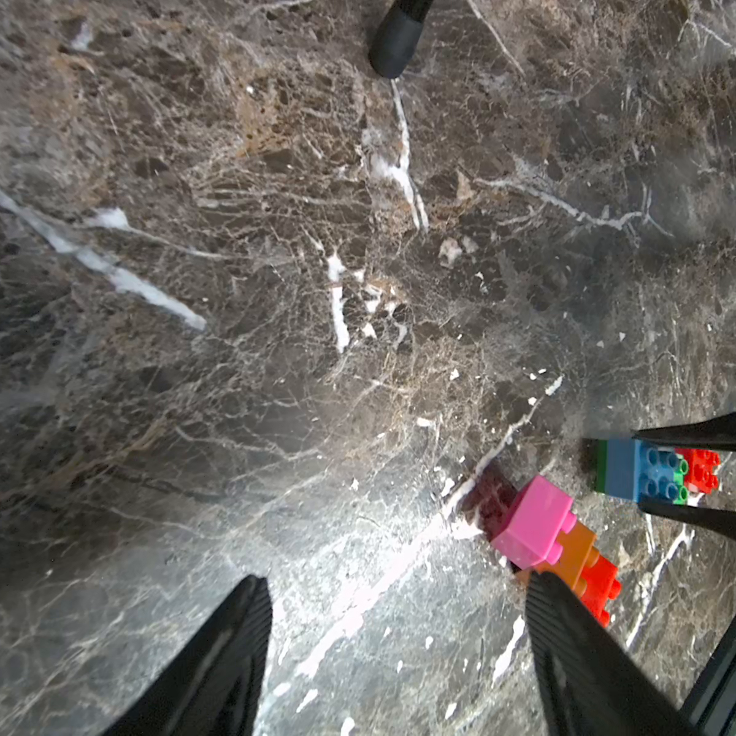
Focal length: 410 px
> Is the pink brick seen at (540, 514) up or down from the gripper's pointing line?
Down.
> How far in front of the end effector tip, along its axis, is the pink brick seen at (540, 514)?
Around 0.076 m.
